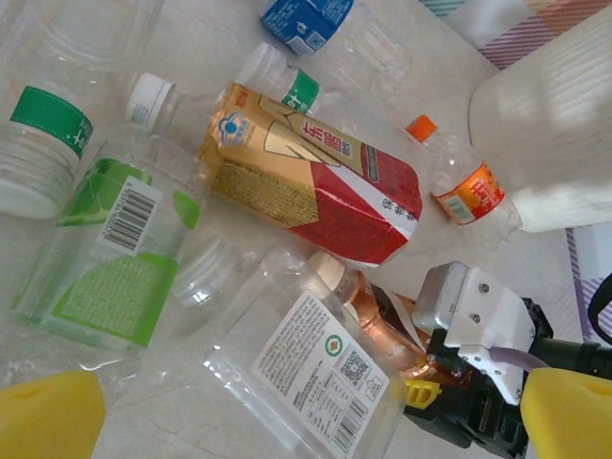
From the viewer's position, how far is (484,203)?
40.5cm

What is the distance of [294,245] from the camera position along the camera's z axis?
1.003 ft

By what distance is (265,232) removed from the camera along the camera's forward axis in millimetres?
295

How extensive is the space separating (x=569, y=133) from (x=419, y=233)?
0.184m

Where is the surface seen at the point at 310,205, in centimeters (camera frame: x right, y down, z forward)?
(0.3, -1.3, 24.0)

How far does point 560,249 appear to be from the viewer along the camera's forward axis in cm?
61.8

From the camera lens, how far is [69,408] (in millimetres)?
81

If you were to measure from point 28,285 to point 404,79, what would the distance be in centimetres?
40.9

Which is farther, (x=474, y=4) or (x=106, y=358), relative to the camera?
(x=474, y=4)

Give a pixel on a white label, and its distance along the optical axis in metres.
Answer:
(315, 377), 0.234 metres

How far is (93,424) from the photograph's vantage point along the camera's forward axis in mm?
90

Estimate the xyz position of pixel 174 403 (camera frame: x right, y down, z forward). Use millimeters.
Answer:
(-73, 97, 232)

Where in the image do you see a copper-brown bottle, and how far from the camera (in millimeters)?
(370, 320), 265 millimeters

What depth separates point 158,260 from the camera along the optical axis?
0.188 m

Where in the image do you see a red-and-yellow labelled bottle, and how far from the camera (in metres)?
(309, 179), 0.233 metres

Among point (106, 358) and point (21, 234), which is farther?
point (21, 234)

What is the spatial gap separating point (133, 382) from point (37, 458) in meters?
0.161

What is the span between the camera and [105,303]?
170 mm

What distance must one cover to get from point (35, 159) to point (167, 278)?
2.93 inches

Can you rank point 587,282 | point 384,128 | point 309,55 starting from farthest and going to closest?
point 587,282 → point 384,128 → point 309,55

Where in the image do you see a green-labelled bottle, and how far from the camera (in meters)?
[111, 254], 0.175 meters
